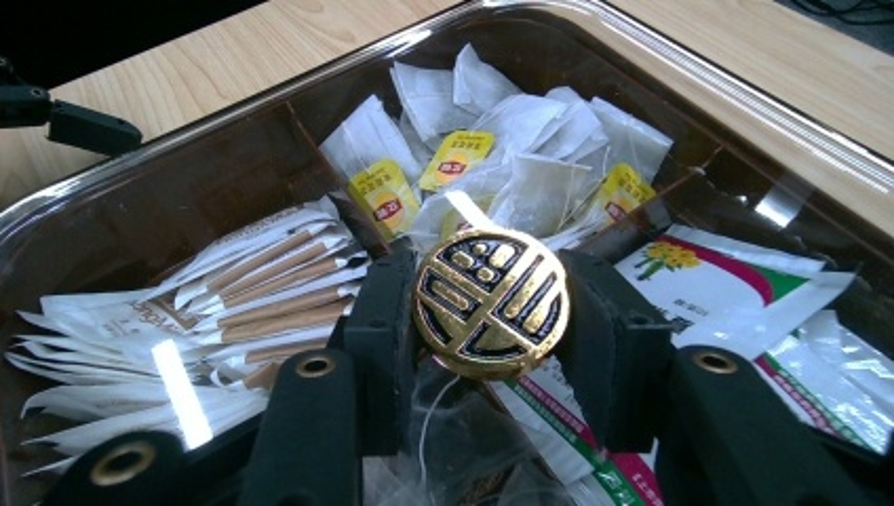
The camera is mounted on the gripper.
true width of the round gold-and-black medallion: 0.031 m
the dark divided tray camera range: 0.180 m
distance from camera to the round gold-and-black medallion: 0.089 m
